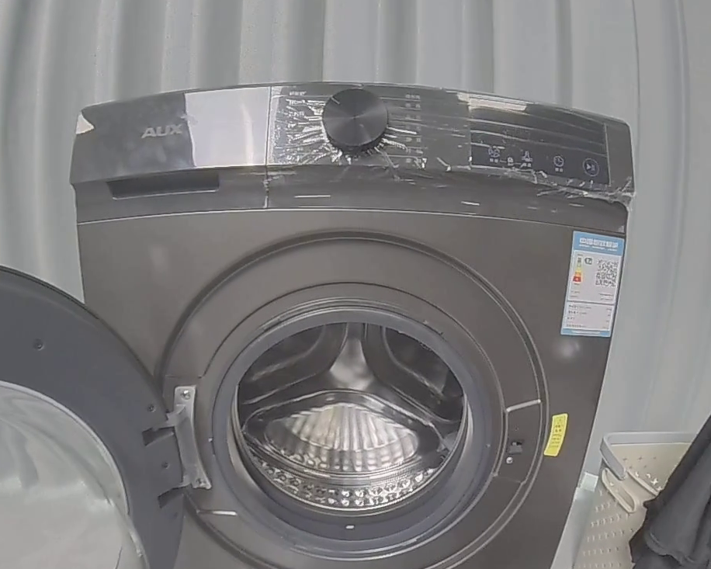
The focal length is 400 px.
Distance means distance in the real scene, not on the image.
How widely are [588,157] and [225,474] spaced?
538 millimetres

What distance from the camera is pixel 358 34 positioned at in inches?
34.79

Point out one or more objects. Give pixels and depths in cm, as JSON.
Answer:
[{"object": "perforated steel drum", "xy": [339, 447], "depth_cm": 71.2}]

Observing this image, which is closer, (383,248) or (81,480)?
(81,480)

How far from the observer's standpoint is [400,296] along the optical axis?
416 mm

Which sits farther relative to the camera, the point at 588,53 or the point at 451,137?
the point at 588,53

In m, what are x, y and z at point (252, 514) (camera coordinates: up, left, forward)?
(-0.279, 0.131, 0.436)

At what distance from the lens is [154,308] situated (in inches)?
16.01

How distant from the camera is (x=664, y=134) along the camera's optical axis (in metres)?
0.937

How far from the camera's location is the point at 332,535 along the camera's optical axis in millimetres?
455

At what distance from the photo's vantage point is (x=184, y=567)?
43.9cm

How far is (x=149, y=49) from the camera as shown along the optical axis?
865 mm

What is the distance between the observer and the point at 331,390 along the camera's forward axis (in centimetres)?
72.6

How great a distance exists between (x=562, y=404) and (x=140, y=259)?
1.617 ft

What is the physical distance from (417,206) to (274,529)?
415 millimetres

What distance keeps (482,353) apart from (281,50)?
2.607 feet

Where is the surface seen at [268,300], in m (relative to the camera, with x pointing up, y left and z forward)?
(-0.015, 0.089, 0.416)

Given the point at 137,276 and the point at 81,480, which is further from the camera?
the point at 137,276
